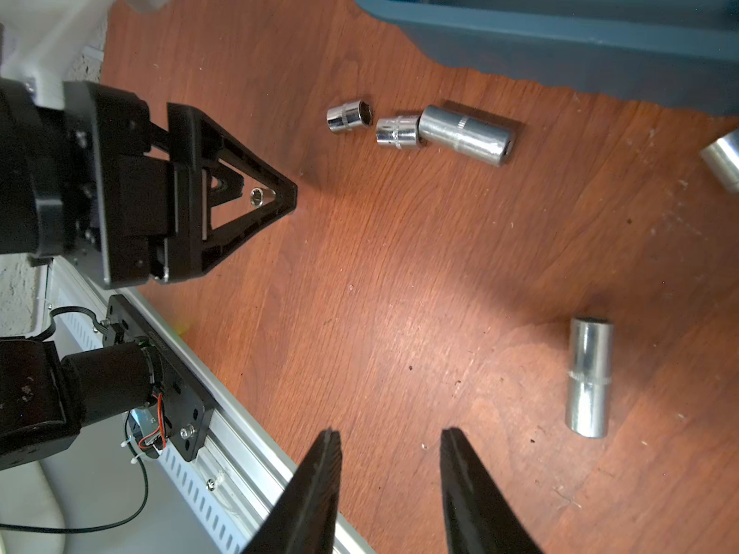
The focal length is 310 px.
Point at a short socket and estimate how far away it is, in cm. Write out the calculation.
Pixel: (350, 116)
Edge pixels: (327, 120), (371, 111)
Apparent size = sqrt((371 - 327)^2 + (120 - 111)^2) = 45 px
True size: about 2.8 cm
Distance = focal length * true size / apparent size = 310 * 2.8 / 45 = 19.3 cm
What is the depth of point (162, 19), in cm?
30.1
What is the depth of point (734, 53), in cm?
7.3
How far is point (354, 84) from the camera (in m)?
0.200
